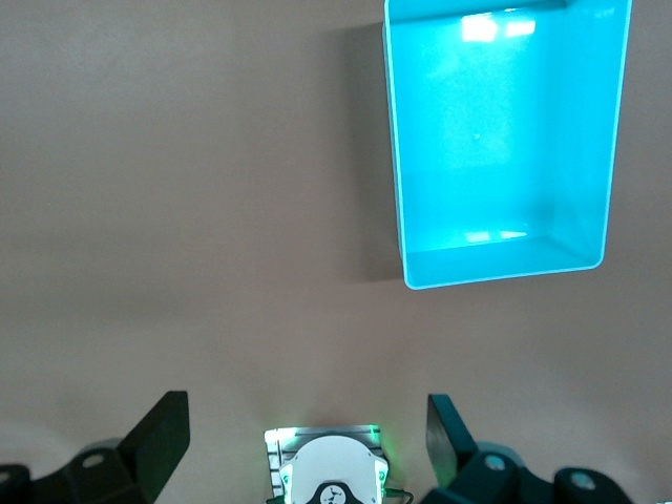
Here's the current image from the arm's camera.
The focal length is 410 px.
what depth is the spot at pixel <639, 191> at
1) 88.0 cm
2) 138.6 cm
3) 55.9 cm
3) 55.9 cm

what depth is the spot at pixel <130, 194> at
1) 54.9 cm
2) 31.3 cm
1) 54.9 cm

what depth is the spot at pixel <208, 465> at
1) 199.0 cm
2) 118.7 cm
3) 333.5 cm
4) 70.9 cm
4) 70.9 cm

